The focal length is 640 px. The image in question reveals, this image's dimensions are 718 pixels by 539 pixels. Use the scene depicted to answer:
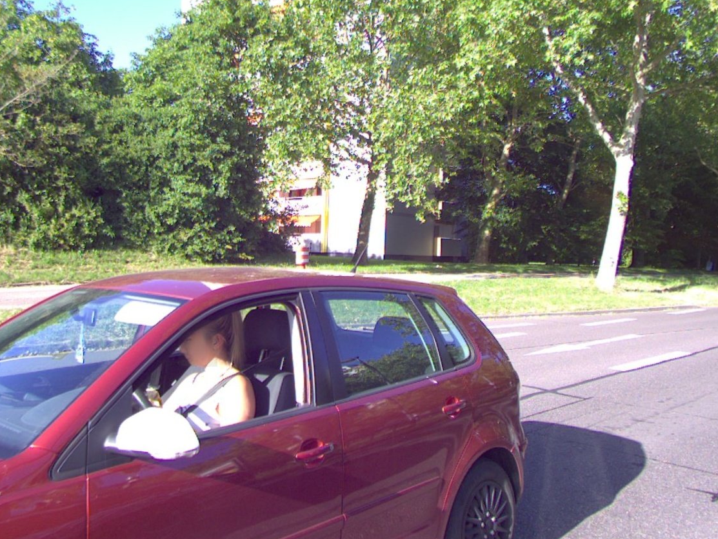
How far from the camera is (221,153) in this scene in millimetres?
22337

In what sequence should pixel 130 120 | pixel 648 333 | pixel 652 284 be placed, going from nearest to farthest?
pixel 648 333
pixel 130 120
pixel 652 284

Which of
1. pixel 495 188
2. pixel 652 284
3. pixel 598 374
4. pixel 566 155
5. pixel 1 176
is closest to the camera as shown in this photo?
pixel 598 374

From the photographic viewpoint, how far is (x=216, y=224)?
2264 centimetres

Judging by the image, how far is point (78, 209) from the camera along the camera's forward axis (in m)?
19.2

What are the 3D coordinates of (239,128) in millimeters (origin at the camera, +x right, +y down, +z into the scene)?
(-4478, -5081, 23530)

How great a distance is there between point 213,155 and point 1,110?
23.4 ft

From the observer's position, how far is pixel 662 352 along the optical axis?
11.5m

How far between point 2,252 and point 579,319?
51.3ft

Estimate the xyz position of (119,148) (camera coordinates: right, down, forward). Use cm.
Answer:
(-818, -401, 2081)

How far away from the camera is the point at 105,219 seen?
20769 millimetres

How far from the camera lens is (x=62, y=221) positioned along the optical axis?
61.9 ft

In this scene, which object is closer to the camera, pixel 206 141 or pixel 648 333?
pixel 648 333

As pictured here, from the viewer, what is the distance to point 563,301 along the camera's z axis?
19671 millimetres

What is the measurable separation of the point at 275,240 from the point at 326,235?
21.8 meters

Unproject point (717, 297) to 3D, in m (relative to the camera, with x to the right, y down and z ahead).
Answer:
(12.82, 0.95, 26.11)

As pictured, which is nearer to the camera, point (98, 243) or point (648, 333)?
point (648, 333)

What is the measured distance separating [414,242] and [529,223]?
9.73 meters

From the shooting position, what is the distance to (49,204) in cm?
1879

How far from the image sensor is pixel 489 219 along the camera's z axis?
1474 inches

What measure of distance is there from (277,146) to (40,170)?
7.84m

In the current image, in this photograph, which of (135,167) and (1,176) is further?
(135,167)

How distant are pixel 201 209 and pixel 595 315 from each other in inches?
496
